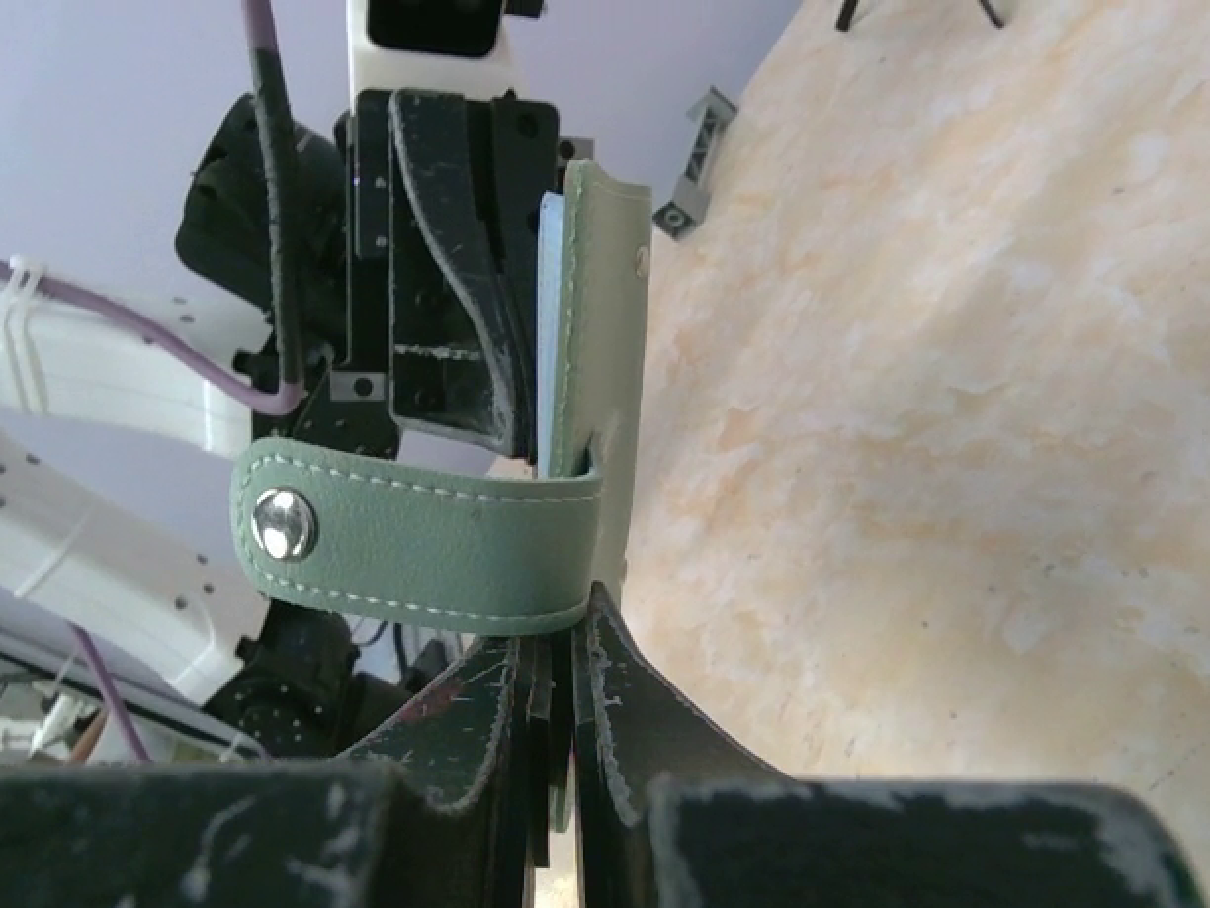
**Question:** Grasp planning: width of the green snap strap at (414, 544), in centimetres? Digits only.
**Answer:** 2.0

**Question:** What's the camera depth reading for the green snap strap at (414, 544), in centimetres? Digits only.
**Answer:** 10.7

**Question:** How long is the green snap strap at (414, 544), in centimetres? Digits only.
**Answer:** 4.6

